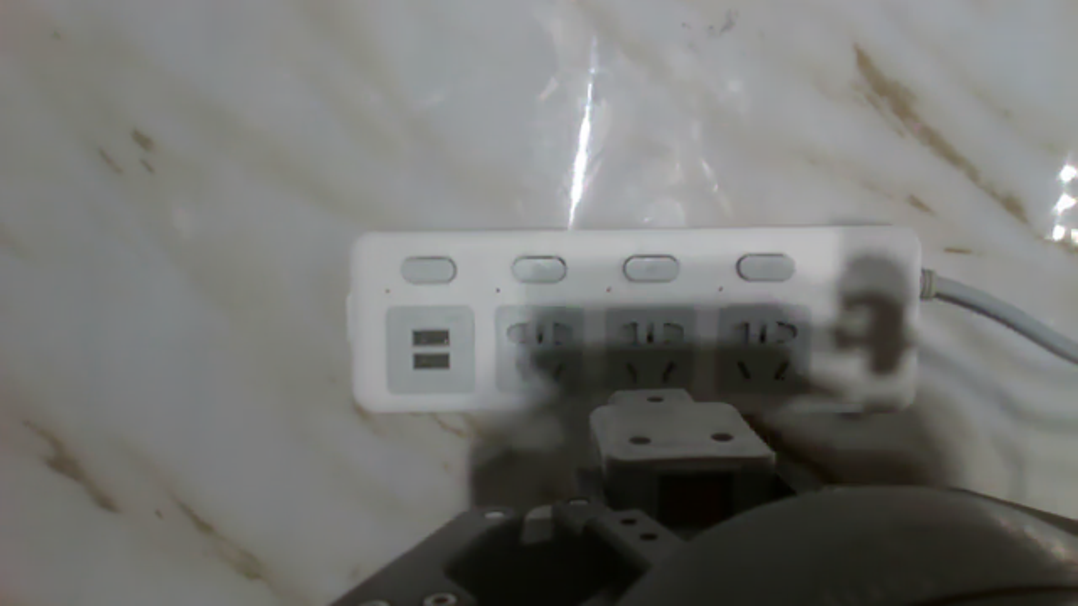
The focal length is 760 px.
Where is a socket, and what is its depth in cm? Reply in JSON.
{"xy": [649, 330], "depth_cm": 28.4}
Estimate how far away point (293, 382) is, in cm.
32.3
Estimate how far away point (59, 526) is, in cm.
33.3
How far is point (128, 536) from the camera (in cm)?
33.2
